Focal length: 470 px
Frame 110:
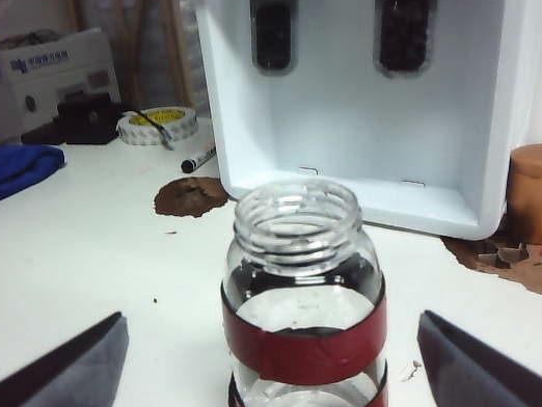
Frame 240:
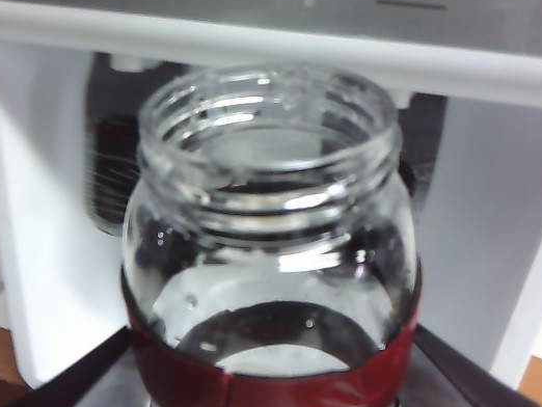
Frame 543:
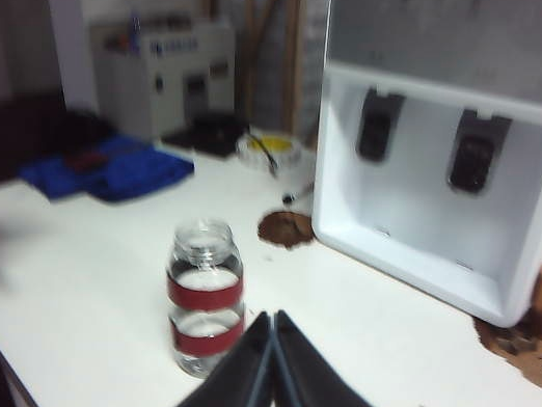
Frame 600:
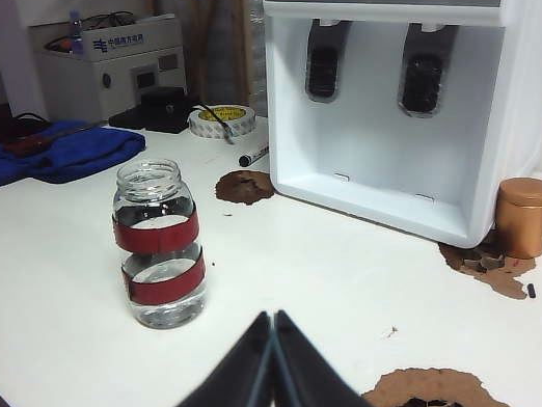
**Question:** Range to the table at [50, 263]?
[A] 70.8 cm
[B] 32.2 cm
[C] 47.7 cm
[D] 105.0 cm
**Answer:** C

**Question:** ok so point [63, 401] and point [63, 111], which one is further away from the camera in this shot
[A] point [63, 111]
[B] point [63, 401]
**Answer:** A

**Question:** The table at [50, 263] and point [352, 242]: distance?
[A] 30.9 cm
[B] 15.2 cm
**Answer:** A

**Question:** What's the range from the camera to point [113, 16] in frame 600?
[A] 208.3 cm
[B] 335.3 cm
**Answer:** A

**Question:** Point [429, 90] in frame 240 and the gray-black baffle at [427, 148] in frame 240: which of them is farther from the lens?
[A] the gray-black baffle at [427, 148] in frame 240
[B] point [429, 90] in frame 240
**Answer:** A

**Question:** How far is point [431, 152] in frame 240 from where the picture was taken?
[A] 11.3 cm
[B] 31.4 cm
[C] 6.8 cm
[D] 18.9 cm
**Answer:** D

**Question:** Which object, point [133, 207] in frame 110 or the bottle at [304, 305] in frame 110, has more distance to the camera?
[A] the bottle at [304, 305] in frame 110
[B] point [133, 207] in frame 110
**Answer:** B

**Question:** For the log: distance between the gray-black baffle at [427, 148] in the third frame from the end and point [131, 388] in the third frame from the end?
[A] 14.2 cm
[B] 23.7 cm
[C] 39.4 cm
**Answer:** A

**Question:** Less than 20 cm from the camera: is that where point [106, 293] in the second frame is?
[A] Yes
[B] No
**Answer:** B

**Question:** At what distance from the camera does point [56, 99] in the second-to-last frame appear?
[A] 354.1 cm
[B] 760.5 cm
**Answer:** A

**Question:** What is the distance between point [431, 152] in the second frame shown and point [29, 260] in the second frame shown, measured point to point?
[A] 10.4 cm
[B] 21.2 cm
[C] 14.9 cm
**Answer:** B

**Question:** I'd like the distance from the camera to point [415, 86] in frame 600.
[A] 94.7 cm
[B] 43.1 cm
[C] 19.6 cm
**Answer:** B

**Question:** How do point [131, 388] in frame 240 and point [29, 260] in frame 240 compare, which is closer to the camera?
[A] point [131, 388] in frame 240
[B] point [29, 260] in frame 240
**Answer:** A

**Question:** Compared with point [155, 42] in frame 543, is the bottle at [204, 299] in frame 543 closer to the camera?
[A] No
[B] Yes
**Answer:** B

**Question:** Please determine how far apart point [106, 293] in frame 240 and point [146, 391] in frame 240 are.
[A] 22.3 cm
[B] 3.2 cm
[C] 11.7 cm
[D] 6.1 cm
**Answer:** A

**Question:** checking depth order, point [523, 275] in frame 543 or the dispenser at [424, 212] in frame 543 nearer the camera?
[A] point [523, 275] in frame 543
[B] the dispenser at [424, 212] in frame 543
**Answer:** A

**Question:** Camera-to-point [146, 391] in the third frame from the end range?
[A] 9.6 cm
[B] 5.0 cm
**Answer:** A

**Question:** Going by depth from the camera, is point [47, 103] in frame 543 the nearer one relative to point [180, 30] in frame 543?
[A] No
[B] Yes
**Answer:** A

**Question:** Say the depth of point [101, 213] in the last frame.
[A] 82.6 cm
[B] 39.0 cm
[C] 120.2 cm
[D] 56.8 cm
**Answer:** D

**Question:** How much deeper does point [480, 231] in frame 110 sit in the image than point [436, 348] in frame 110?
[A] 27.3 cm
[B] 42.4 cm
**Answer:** A

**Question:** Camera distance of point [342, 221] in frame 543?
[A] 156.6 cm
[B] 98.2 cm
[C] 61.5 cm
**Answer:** C

